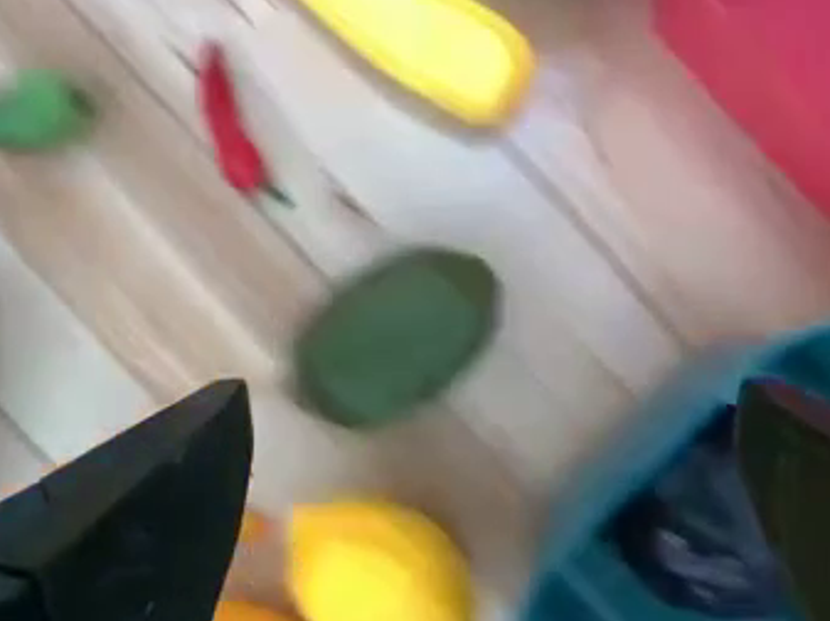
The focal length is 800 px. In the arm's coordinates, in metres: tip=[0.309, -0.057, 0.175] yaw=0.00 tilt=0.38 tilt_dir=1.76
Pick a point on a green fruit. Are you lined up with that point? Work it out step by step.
Green fruit: at (397, 336)
Spot straight below the gripper: (491, 346)
Gap right in the picture ≈ -0.029 m
Gap up in the picture ≈ 0.003 m
Picture right, in the arm's axes = (cos(yaw), sin(yaw)) = (cos(0.00), sin(0.00)) = (1.000, 0.000)
Picture up, in the arm's axes = (-sin(yaw), cos(yaw)) = (0.000, 1.000)
Move = gap right × picture right + gap up × picture up = -0.029 × (1.000, 0.000) + 0.003 × (0.000, 1.000) = (-0.029, 0.003) m
Target = tip + move = (0.309, -0.057) + (-0.029, 0.003) = (0.280, -0.054) m
Length of the move = √((-0.029)² + 0.003²) = 0.029 m
Lined up (within 0.02 m)? 0.029 ≥ 0.02, so no
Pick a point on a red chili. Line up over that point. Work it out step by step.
Red chili: at (245, 166)
Spot straight below the gripper: (491, 346)
Gap right in the picture ≈ -0.085 m
Gap up in the picture ≈ 0.061 m
Picture right, in the arm's axes = (cos(yaw), sin(yaw)) = (cos(0.00), sin(0.00)) = (1.000, 0.000)
Picture up, in the arm's axes = (-sin(yaw), cos(yaw)) = (0.000, 1.000)
Move = gap right × picture right + gap up × picture up = -0.085 × (1.000, 0.000) + 0.061 × (0.000, 1.000) = (-0.085, 0.061) m
Target = tip + move = (0.309, -0.057) + (-0.085, 0.061) = (0.224, 0.004) m
Length of the move = √((-0.085)² + 0.061²) = 0.105 m
Lined up already (within 0.02 m)? 0.105 ≥ 0.02, so no
